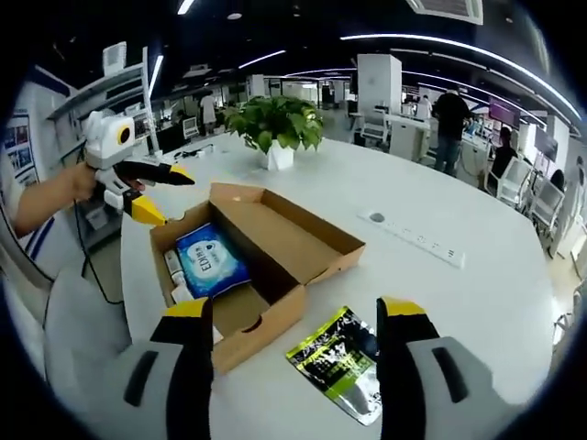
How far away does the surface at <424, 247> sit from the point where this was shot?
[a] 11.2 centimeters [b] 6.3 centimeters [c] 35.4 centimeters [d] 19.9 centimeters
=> c
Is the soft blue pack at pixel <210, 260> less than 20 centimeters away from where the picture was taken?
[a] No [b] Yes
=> a
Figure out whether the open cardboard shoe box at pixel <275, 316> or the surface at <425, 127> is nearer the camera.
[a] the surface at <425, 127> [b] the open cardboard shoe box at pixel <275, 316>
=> b
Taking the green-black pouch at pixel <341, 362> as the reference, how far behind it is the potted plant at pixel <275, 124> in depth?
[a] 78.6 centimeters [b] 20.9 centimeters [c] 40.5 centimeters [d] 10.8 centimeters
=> c
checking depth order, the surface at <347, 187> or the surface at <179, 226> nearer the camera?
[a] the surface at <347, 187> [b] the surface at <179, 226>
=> b
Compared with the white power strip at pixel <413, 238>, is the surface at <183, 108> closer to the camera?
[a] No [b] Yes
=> a
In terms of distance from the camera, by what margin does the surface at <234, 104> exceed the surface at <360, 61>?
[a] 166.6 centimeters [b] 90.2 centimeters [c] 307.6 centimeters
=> a
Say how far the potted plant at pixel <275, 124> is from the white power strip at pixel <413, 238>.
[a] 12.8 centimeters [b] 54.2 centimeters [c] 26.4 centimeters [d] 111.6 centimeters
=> b
